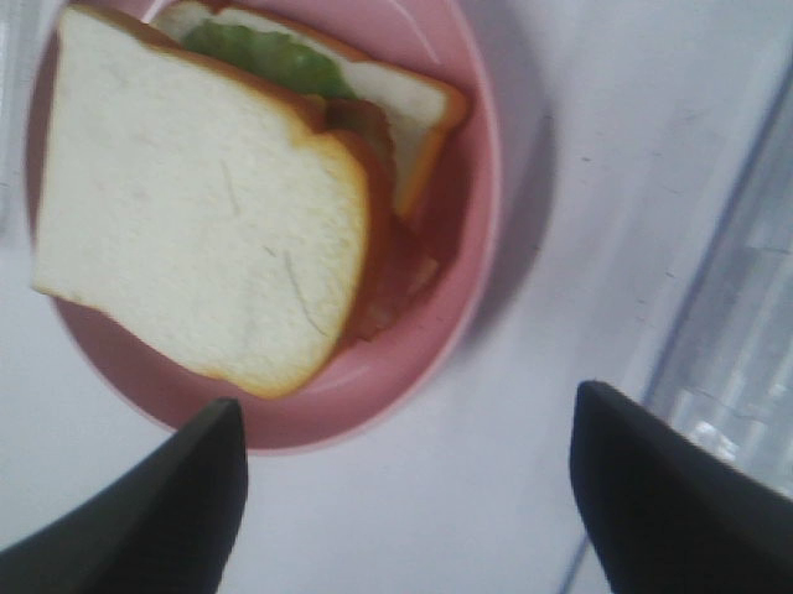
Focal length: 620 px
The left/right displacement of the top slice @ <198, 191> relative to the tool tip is 2.4 inches left.
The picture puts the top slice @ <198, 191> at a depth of 7.9 inches.
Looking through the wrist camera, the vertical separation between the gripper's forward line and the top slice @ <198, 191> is 1.0 inches up.
